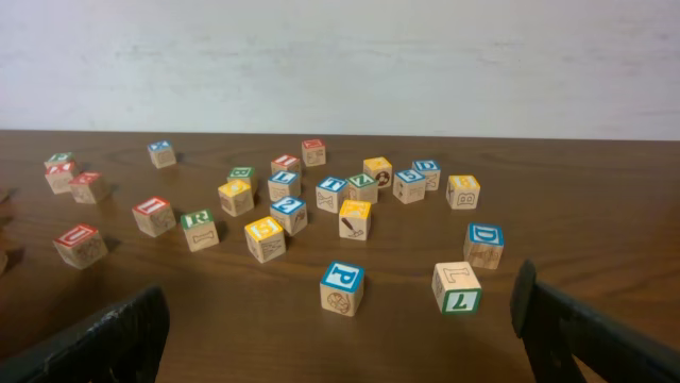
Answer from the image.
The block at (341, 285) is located 19.3 centimeters from the end effector's fingertips.
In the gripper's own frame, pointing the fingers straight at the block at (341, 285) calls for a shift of 0.3 centimeters right and 11.7 centimeters down.
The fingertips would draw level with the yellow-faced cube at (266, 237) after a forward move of 21.5 centimeters.
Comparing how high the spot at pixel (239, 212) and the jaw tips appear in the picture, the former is higher.
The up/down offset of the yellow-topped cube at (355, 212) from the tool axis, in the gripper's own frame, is 10.3 centimeters down.
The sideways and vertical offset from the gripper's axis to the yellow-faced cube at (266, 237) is 7.0 centimeters left and 11.1 centimeters down.
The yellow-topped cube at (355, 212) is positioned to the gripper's right.
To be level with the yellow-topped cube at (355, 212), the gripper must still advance 25.4 centimeters.
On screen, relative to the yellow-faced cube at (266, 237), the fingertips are lower.
